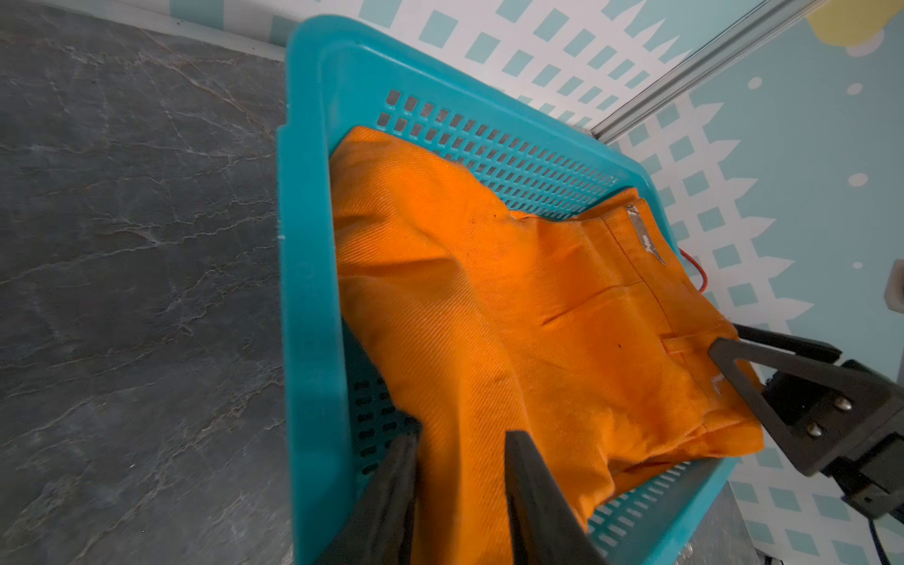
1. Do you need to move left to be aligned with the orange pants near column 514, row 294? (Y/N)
N
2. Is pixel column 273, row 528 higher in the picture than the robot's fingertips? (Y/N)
N.
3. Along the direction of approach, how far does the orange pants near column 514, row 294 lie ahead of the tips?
Looking down the gripper's axis, the fingertips are behind the orange pants near column 514, row 294 by 7in.
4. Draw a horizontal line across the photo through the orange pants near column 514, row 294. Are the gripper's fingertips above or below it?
The gripper's fingertips appear below the orange pants near column 514, row 294 in the photo.
